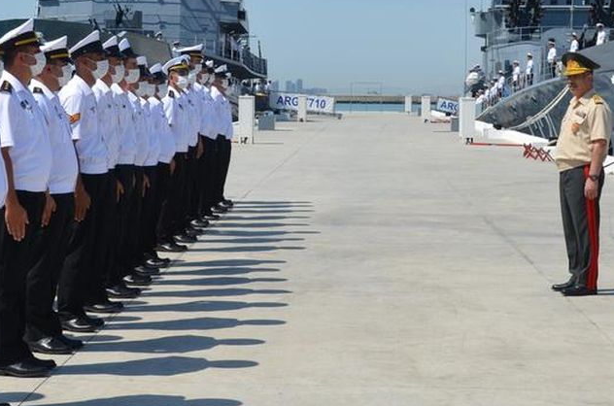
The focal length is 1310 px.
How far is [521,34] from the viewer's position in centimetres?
5435

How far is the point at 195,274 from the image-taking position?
10.7 metres

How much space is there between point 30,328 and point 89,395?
1252 mm

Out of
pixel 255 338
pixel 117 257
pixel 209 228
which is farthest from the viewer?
pixel 209 228

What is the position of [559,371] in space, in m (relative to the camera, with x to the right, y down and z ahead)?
(1.34, 0.89, 7.02)

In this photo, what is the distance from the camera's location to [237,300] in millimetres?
9395

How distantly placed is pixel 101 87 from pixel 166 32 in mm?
45290

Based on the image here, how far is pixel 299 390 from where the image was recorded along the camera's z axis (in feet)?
21.2

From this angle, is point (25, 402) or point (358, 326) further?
point (358, 326)

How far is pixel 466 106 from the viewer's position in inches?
1486

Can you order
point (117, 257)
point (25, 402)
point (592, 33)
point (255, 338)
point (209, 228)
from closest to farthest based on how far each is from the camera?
1. point (25, 402)
2. point (255, 338)
3. point (117, 257)
4. point (209, 228)
5. point (592, 33)

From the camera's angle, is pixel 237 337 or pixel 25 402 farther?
pixel 237 337

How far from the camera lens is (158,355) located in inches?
290

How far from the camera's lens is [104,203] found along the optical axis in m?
8.64

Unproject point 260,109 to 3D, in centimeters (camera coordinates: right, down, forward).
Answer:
(-227, -460, 6396)

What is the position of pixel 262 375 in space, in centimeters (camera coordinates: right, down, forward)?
(-23, 90, 682)

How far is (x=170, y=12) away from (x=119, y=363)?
1871 inches

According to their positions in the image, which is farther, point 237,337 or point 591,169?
point 591,169

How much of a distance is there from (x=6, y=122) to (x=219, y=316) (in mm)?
2603

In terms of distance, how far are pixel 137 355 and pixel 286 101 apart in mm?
65305

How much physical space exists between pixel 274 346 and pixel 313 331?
0.54 meters

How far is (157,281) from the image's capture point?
10.3m

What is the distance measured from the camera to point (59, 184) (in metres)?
7.25
